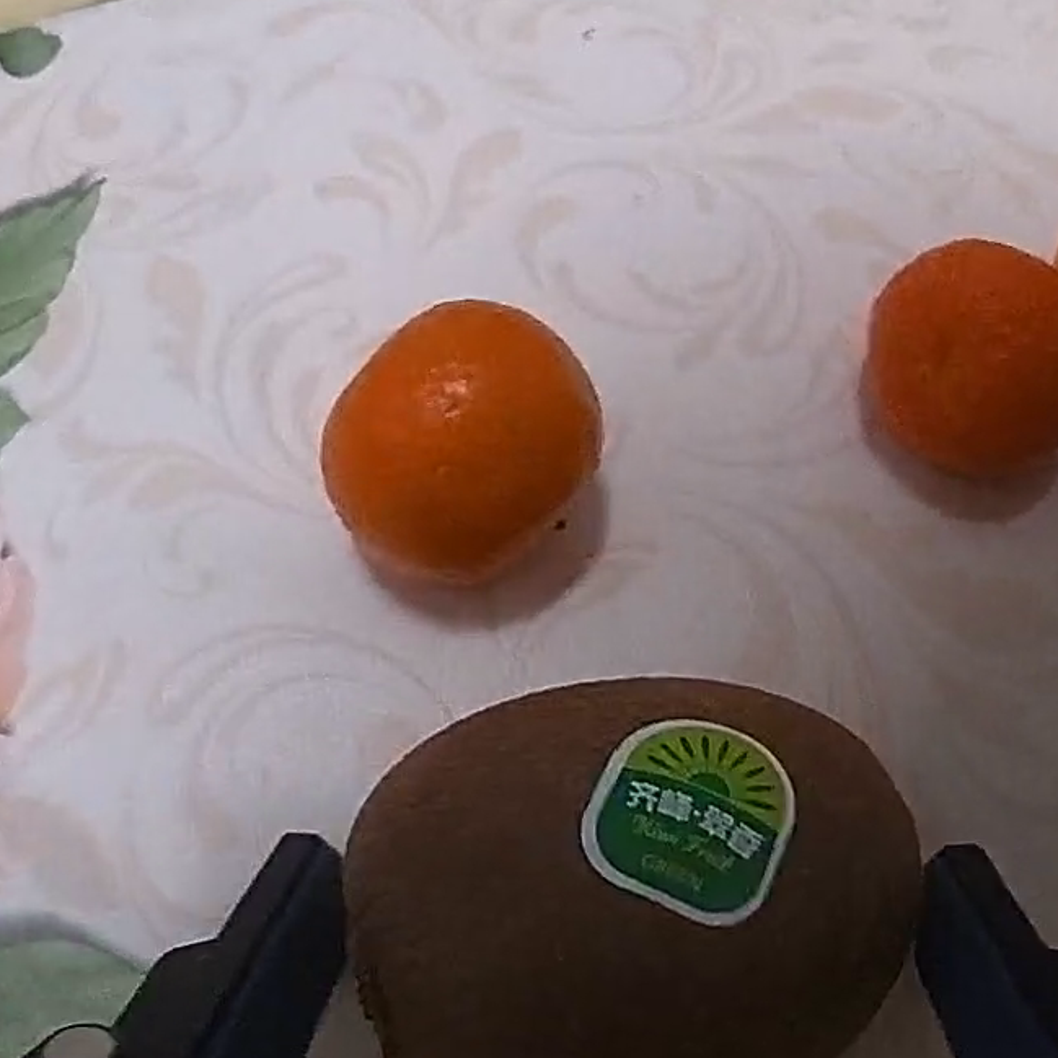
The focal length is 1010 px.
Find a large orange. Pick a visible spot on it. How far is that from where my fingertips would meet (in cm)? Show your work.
Where the fingertips would meet: pixel (633, 857), depth ≈ 13.1 cm
Large orange: pixel (457, 447), depth ≈ 11.4 cm
Ahead = object depth − fingertip depth = 11.4 − 13.1 = -1.7 cm
Right of the fingertips ≈ -2.0 cm
Down from the fingertips ≈ -5.2 cm
Straight-line distance = √(ahead² + right² + down²) = √((-1.7)² + (-2.0)² + (-5.2)²) = 5.8 cm
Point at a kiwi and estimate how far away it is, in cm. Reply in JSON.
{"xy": [628, 903], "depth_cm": 8.5}
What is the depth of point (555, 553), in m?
0.143
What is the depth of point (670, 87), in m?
0.187
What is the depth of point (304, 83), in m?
0.179
